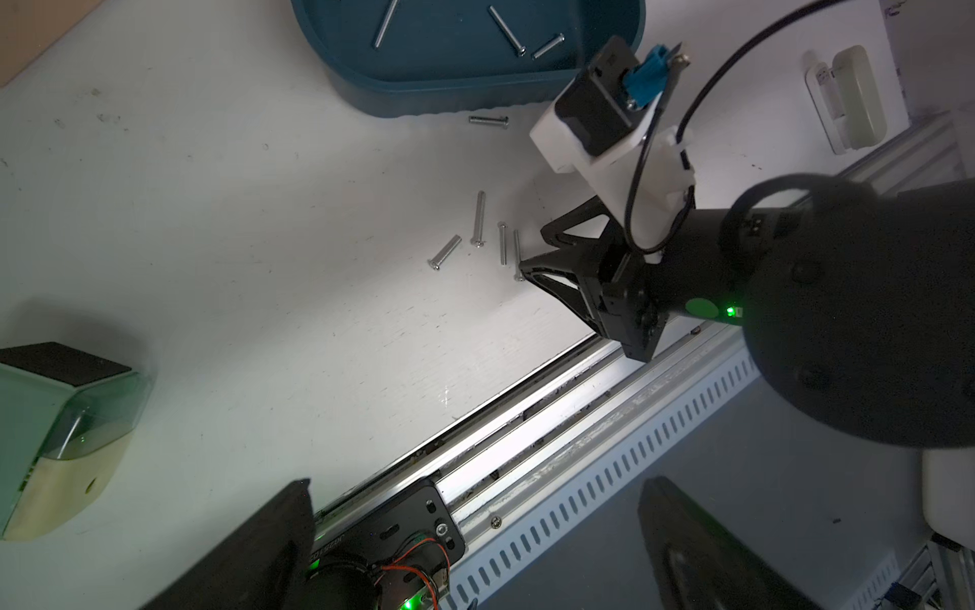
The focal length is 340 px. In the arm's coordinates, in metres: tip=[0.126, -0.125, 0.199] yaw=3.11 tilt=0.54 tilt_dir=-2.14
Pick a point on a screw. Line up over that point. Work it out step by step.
Screw: at (438, 259)
Spot straight below the gripper: (413, 365)
Gap right in the picture ≈ 0.020 m
Gap up in the picture ≈ 0.081 m
Picture right, in the arm's axes = (cos(yaw), sin(yaw)) = (cos(3.11), sin(3.11)) = (-1.000, 0.032)
Picture up, in the arm's axes = (-sin(yaw), cos(yaw)) = (-0.032, -1.000)
Move = gap right × picture right + gap up × picture up = 0.020 × (-1.000, 0.032) + 0.081 × (-0.032, -1.000) = (-0.023, -0.080) m
Goal = tip + move = (0.126, -0.125) + (-0.023, -0.080) = (0.103, -0.205) m
Distance to move = √((-0.023)² + (-0.080)²) = 0.083 m
Lined up before the move (within 0.02 m)? 0.083 ≥ 0.02, so no
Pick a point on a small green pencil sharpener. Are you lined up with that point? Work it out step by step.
Small green pencil sharpener: at (79, 390)
Spot straight below the gripper: (413, 365)
Gap right in the picture ≈ -0.178 m
Gap up in the picture ≈ 0.007 m, after correcting for the viewing angle (in raw pixels, the point is below the landing spot)
Picture right, in the arm's axes = (cos(yaw), sin(yaw)) = (cos(3.11), sin(3.11)) = (-1.000, 0.032)
Picture up, in the arm's axes = (-sin(yaw), cos(yaw)) = (-0.032, -1.000)
Move = gap right × picture right + gap up × picture up = -0.178 × (-1.000, 0.032) + 0.007 × (-0.032, -1.000) = (0.178, -0.013) m
Goal = tip + move = (0.126, -0.125) + (0.178, -0.013) = (0.304, -0.138) m
Distance to move = √(0.178² + (-0.013)²) = 0.178 m
Lined up (within 0.02 m)? 0.178 ≥ 0.02, so no
